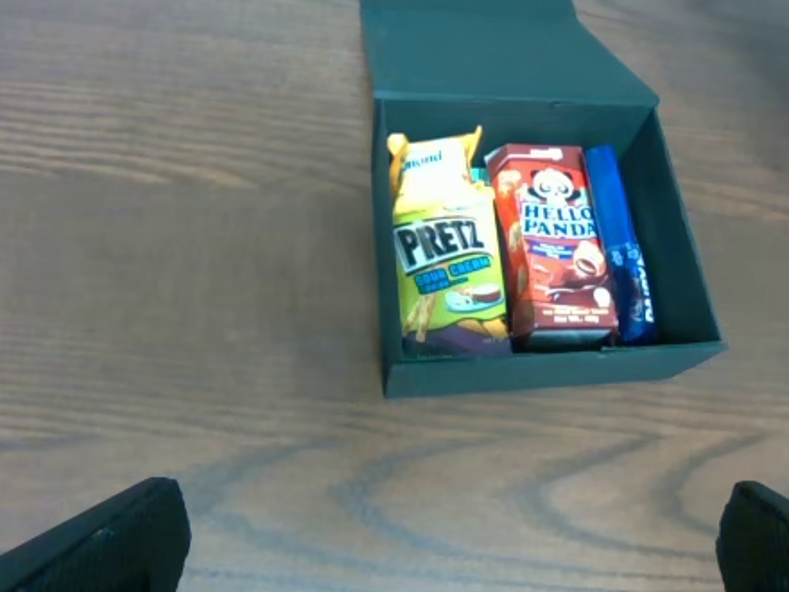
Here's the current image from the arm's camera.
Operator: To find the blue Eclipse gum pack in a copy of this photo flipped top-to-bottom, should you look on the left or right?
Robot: right
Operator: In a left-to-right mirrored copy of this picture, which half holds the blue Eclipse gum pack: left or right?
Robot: left
